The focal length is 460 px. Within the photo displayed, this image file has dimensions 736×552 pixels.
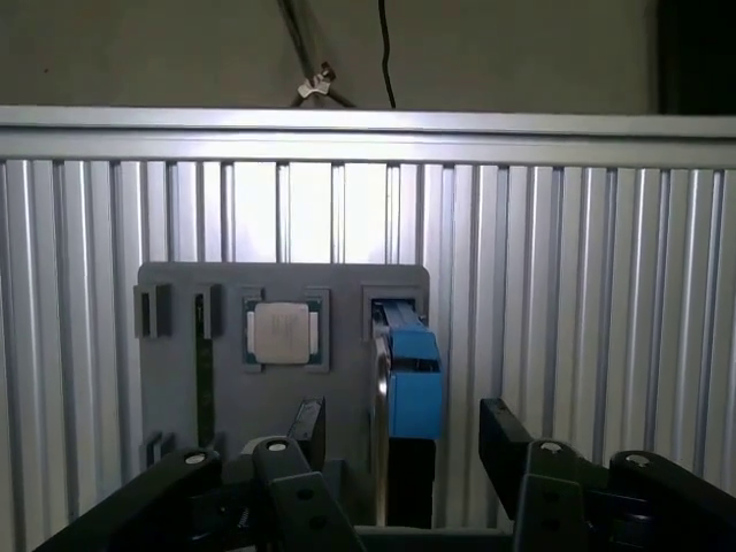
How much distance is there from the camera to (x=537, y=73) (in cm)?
107.5

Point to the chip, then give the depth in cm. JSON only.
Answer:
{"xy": [282, 335], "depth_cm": 31.1}

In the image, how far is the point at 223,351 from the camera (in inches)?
12.66

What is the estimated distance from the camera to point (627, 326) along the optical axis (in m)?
0.337

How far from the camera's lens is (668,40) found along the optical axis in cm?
105.3

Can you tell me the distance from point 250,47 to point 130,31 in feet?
0.922

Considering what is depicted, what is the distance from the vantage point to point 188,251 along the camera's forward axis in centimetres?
32.4

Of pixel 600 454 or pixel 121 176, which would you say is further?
pixel 600 454

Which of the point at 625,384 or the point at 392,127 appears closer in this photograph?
the point at 392,127

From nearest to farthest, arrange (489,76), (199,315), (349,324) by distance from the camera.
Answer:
(199,315) < (349,324) < (489,76)

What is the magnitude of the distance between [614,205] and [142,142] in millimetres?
343

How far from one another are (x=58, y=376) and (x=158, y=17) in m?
1.019

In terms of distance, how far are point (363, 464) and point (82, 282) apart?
24.3 cm

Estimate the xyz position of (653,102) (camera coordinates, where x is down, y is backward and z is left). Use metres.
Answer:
(-0.431, -1.084, -0.687)

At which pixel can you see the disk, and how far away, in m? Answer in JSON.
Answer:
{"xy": [411, 374], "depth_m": 0.174}

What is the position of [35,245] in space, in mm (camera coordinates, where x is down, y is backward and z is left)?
(-26, -322, 239)

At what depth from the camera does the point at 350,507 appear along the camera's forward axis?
33.7 centimetres

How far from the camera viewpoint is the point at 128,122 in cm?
31.4

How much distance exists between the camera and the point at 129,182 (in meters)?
0.319
